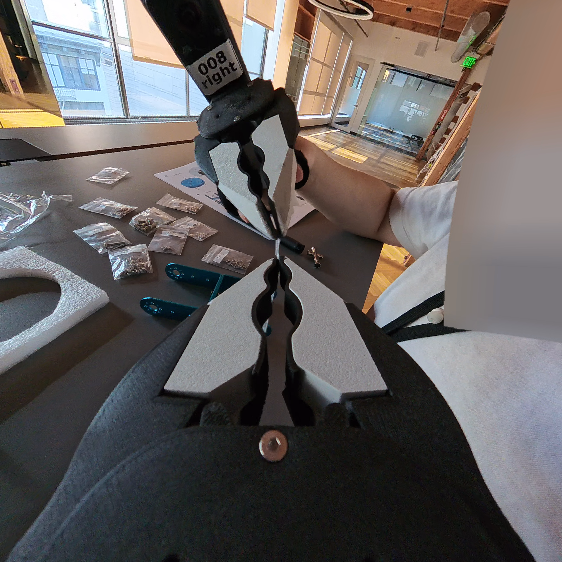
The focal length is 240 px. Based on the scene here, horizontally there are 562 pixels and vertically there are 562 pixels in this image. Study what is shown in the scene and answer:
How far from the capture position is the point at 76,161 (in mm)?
430

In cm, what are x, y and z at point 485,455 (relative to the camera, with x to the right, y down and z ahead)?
(12.5, 10.6, 14.4)

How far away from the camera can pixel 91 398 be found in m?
0.173

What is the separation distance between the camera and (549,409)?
0.449 ft

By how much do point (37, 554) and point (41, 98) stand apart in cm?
343.1

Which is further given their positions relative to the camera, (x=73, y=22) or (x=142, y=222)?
(x=73, y=22)

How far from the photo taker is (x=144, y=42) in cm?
301.0

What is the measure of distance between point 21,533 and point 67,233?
287mm

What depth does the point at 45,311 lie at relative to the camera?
213mm

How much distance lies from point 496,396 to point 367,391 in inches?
6.25

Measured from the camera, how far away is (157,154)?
54.0 cm

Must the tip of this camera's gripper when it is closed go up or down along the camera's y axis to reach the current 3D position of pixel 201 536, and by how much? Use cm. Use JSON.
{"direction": "down", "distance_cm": 5.7}

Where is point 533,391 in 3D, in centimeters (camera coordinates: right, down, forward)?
(15.7, 6.9, 14.7)

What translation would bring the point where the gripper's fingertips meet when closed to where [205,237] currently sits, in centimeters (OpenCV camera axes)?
(-11.1, -5.0, 19.6)

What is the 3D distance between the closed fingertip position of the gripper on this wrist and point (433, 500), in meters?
0.126

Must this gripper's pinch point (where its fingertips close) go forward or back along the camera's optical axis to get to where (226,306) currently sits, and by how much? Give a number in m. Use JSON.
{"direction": "back", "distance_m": 0.058}

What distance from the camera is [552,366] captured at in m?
0.148

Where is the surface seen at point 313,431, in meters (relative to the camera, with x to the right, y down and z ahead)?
(0.007, 0.033, 0.052)

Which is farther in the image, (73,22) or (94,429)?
(73,22)

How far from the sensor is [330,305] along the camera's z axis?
0.095 meters

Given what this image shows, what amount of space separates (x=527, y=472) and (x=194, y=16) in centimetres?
34.1

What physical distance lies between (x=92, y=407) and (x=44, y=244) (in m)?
0.217

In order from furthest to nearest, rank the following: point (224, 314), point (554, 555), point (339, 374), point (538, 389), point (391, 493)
point (538, 389) > point (554, 555) > point (224, 314) > point (339, 374) > point (391, 493)

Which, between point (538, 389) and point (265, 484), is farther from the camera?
point (538, 389)

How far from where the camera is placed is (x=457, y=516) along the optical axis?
0.041m

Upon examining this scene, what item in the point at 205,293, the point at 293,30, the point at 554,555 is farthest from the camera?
the point at 293,30

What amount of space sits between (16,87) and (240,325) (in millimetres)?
3549
